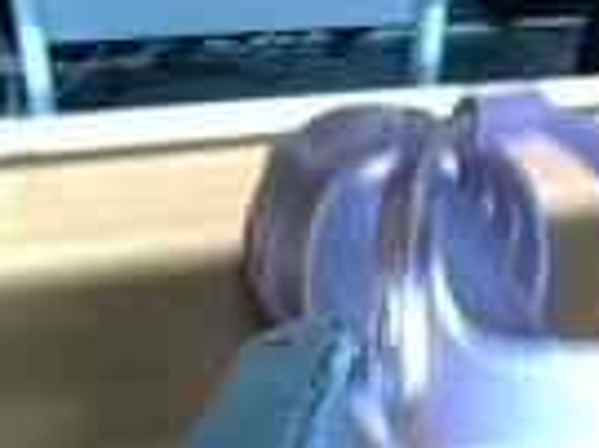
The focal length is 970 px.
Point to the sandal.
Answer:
(508,326)

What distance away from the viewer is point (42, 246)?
0.895 ft

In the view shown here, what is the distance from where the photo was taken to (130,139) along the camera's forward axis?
0.318 metres

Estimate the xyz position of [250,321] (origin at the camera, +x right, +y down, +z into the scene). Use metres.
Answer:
(-0.011, 0.025, 0.249)

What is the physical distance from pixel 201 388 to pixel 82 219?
78 mm

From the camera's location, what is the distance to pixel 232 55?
2332mm

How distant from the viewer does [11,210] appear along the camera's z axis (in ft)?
0.942

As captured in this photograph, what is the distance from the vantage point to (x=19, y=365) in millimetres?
233

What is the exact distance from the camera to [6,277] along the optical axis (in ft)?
0.857

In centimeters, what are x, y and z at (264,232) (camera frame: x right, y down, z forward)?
(-0.8, 0.3, 24.3)

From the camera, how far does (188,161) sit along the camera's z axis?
0.314m

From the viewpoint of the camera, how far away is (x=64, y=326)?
0.246 metres
